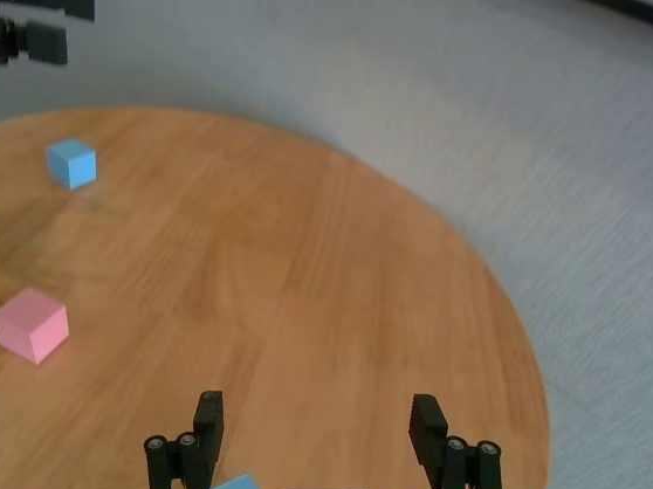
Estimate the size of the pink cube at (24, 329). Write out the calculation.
True size: about 4.3 cm
Endpoints: (6, 348), (54, 300)
Size in the image = sqrt((54 - 6)^2 + (348 - 300)^2) = 68 px
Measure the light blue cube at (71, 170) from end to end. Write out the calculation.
True size: about 4.7 cm
Endpoints: (71, 139), (71, 188)
Size in the image = 188 - 139 = 49 px
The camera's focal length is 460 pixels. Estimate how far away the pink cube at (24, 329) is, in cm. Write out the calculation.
Distance = focal length * true size / size in the image = 460 * 4.3 / 68 = 29.1 cm
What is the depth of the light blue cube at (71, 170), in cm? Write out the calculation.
Distance = focal length * true size / size in the image = 460 * 4.7 / 49 = 44.1 cm
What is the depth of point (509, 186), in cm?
49.1
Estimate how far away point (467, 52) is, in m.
0.46
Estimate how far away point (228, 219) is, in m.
0.45
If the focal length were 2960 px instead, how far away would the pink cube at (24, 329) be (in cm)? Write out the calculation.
Distance = focal length * true size / size in the image = 2960 * 4.3 / 68 = 187.2 cm
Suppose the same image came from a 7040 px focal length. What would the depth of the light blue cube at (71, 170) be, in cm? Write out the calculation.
Distance = focal length * true size / size in the image = 7040 * 4.7 / 49 = 675.3 cm
